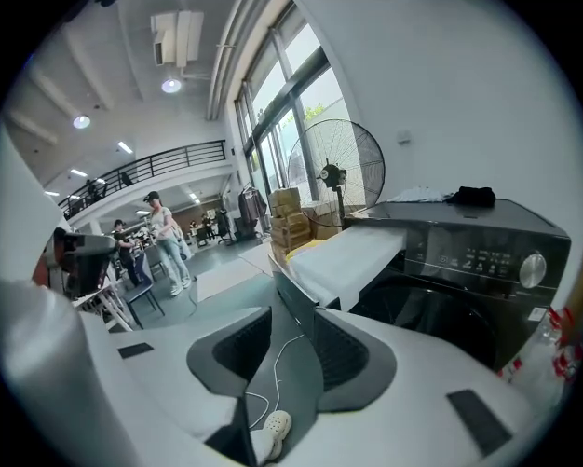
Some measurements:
- Could you estimate how far the standing fan is from the camera? In m, please. Write 'null' for anything that's not in the picture.
- Roughly 0.95 meters
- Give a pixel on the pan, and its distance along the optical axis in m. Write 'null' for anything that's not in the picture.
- null
- Range to the point at x=251, y=279? In m, please.
- Roughly 1.89 meters
- In terms of depth, which comes first from the camera: the point at x=219, y=236 or the point at x=224, y=247?
- The point at x=224, y=247
